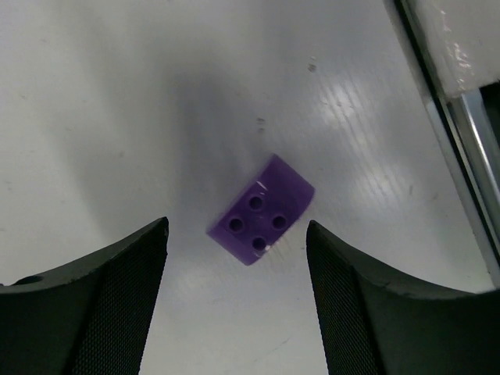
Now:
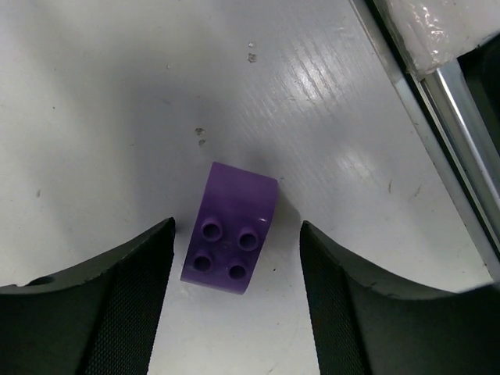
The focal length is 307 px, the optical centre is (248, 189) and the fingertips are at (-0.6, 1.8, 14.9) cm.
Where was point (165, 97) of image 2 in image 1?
[237, 89]
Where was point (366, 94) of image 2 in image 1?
[400, 109]
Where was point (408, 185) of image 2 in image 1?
[426, 191]
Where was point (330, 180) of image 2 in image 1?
[361, 178]
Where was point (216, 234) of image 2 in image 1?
[259, 207]
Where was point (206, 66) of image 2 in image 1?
[274, 70]
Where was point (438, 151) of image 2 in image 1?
[456, 166]
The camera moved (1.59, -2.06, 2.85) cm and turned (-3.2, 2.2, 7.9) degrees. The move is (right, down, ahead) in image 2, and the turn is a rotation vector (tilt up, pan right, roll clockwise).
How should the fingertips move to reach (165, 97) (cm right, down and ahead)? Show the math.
Same point in image 1: (237, 89)
Lens distortion: small
Corrected for the turn = (237, 89) rotated by (3.2, -2.2, -7.9) degrees = (210, 73)
Disparity in x = 210 - 165 = 45 px
Pixels from centre = 210 - 248 = -38 px
Depth = (focal length * move right - pixels from centre * move ahead) / disparity = (307 * 1.59 - (-38) * 2.85) / 45 = (488.13 - (-108.3)) / 45 = 596.43 / 45 = 13.3 cm
Right of the camera = (x - centre x) * depth / focal length = (165 - 248) * 13.3 / 307 = -3.6 cm
Down from the camera = (y - centre y) * depth / focal length = (97 - 189) * 13.3 / 307 = -4.0 cm
Offset = (right, down, depth) - fingertips = (-3.6, -4.0, 13.3) - (-0.6, 1.8, 14.9) = (-3.0, -5.8, -1.6) cm
Between the fingers? no
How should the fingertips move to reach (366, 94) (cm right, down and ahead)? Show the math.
Same point in image 1: (400, 109)
Lens distortion: small
Corrected for the turn = (400, 109) rotated by (3.2, -2.2, -7.9) degrees = (375, 73)
Disparity in y = 73 - 94 = -21 px
Pixels from centre = 73 - 189 = -116 px
Depth = (focal length * move down - pixels from centre * move ahead) / disparity = (307 * (-2.06) - (-116) * 2.85) / (-21) = (-632.42 - (-330.6)) / (-21) = -301.82 / (-21) = 14.4 cm
Right of the camera = (x - centre x) * depth / focal length = (366 - 248) * 14.4 / 307 = 5.5 cm
Down from the camera = (y - centre y) * depth / focal length = (94 - 189) * 14.4 / 307 = -4.5 cm
Offset = (right, down, depth) - fingertips = (5.5, -4.5, 14.4) - (-0.6, 1.8, 14.9) = (6.1, -6.3, -0.5) cm
Between the fingers? no
